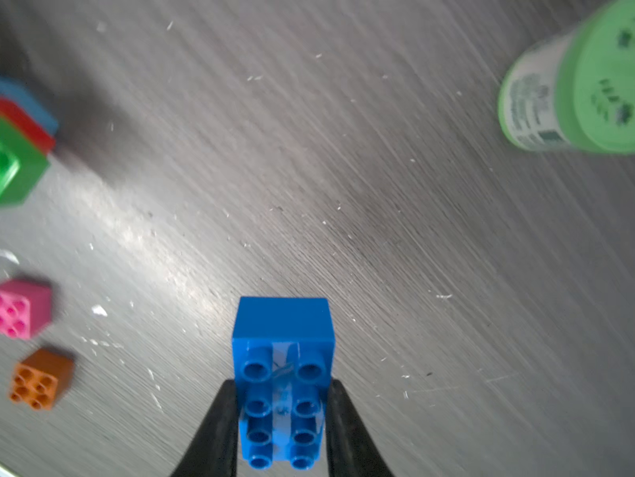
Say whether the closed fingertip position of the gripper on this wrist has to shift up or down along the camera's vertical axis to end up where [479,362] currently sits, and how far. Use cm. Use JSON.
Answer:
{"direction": "down", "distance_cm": 4.4}

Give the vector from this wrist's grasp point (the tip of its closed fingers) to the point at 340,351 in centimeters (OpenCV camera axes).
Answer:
(2.6, 3.5, 12.4)

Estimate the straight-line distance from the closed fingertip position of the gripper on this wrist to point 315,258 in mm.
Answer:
111

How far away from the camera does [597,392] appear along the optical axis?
24.9 cm

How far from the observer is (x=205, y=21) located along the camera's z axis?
0.159 meters

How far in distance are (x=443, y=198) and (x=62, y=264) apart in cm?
28.6

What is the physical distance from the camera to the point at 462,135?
18.9 centimetres

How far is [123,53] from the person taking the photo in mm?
158

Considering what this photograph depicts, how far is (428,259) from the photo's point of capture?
0.679 feet

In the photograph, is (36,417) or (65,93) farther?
(36,417)

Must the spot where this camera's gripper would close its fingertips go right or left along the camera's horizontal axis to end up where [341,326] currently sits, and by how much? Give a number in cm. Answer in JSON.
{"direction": "right", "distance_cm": 2.6}

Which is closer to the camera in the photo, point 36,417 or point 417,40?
point 417,40

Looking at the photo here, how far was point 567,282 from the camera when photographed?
0.221 m

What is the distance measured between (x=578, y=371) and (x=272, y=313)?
0.937 ft

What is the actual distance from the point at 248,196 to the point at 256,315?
0.112m

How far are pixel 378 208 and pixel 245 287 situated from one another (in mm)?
113

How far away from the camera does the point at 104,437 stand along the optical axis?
223 millimetres

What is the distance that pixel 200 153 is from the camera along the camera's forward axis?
17.5 cm

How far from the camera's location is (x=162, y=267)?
0.191 m

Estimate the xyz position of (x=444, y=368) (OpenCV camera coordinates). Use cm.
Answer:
(10.3, 10.0, 23.1)

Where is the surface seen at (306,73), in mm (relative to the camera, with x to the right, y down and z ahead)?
(-8, -98, 171)

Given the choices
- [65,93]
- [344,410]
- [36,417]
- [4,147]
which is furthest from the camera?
[36,417]

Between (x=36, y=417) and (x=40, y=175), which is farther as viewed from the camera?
(x=36, y=417)

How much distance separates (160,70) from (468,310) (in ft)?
0.888

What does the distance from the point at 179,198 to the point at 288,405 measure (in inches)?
5.85

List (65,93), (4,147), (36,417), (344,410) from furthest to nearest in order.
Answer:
(36,417), (65,93), (4,147), (344,410)

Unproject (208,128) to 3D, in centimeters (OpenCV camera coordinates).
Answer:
(-7.3, -6.8, 17.2)
